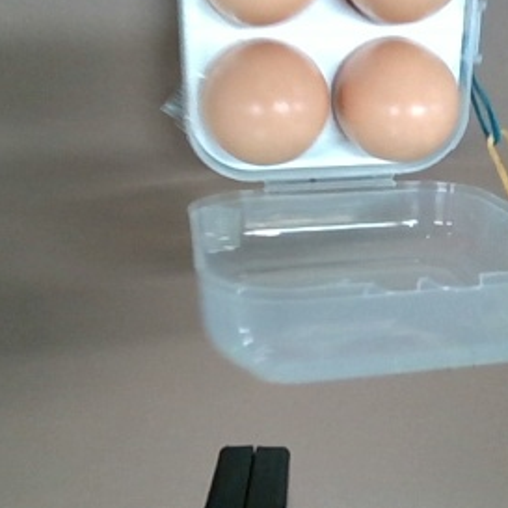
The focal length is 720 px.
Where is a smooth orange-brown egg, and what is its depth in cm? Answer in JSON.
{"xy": [395, 88], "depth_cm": 23.7}
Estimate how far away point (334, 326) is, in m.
0.198
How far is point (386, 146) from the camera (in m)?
0.243
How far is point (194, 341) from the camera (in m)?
0.314
